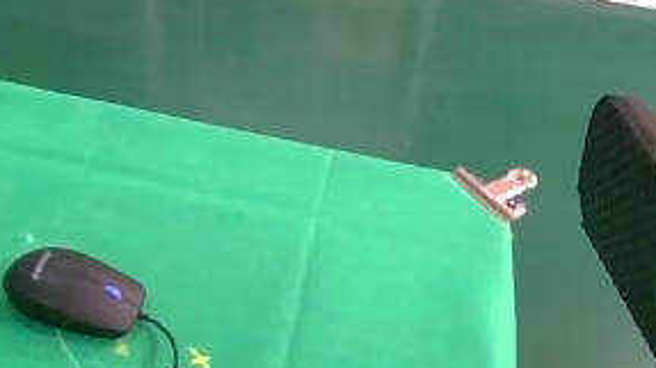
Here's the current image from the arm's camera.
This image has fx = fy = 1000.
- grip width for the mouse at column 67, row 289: 5.5 centimetres
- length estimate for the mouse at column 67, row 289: 10.1 centimetres
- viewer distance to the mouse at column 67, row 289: 71.3 centimetres
